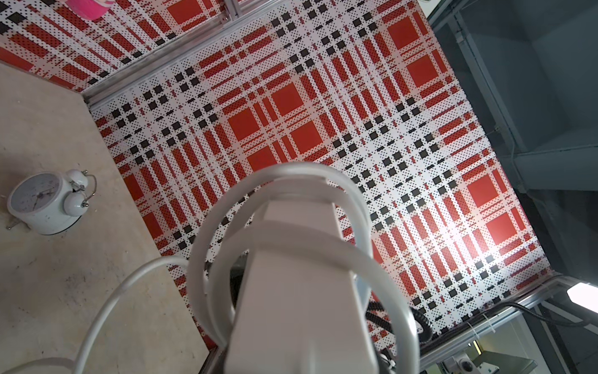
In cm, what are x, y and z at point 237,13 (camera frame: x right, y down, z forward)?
(-16.5, -43.7, 75.7)

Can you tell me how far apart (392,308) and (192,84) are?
85.0cm

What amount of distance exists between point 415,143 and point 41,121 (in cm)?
88.0

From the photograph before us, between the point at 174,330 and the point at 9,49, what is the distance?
646 millimetres

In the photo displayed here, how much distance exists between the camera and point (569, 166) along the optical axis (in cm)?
227.6

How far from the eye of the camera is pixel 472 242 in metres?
0.815

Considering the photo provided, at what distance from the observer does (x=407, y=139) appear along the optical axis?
2.652 ft

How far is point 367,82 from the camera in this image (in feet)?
2.646

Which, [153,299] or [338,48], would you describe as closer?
[153,299]

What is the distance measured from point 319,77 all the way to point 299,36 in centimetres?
12.5

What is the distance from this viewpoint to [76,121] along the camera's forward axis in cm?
66.3

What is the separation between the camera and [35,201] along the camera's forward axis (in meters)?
0.410

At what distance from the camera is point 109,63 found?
72.9 cm

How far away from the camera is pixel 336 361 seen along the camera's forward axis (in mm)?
66

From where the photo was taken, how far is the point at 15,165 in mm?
462

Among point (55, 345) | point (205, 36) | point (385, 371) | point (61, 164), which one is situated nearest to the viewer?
point (385, 371)

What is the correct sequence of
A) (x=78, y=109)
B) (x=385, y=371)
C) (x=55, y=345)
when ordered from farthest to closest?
(x=78, y=109) > (x=55, y=345) > (x=385, y=371)

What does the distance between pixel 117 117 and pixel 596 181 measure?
3.025 m

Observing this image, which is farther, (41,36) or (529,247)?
(529,247)

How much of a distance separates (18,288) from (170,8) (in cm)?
60.5

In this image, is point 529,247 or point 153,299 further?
point 529,247

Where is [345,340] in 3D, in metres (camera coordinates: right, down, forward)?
(0.011, 0.035, 0.070)

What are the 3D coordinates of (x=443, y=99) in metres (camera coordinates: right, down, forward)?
(0.411, -0.233, 0.808)
